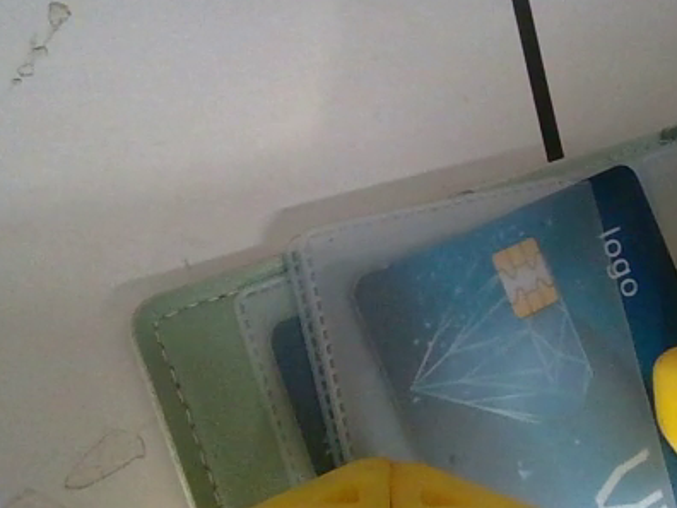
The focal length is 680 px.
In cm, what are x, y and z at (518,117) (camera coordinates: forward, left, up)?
(12.0, -3.3, 2.5)

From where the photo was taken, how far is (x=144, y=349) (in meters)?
0.094

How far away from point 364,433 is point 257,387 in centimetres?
1.7

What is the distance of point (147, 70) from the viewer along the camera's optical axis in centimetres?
9.9

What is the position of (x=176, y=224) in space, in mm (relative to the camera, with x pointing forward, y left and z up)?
(98, 23, 4)

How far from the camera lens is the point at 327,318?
0.327 ft

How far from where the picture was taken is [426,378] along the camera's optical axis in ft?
0.327

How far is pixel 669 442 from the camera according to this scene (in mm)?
102

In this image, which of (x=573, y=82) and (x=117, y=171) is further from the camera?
(x=573, y=82)

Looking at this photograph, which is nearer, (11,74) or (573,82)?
(11,74)

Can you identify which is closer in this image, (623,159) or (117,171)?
(117,171)

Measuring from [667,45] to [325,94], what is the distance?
77mm

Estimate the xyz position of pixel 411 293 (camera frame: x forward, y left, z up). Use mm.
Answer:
(101, -11, -6)

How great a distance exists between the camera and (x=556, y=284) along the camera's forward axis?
0.106 m

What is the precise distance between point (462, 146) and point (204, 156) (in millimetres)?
44

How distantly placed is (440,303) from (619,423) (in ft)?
0.121

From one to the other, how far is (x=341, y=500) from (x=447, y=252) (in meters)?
0.040

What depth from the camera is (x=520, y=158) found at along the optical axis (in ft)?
0.392

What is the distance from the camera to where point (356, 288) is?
101 mm

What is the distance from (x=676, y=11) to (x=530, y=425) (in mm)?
94

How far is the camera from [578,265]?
10.7 cm
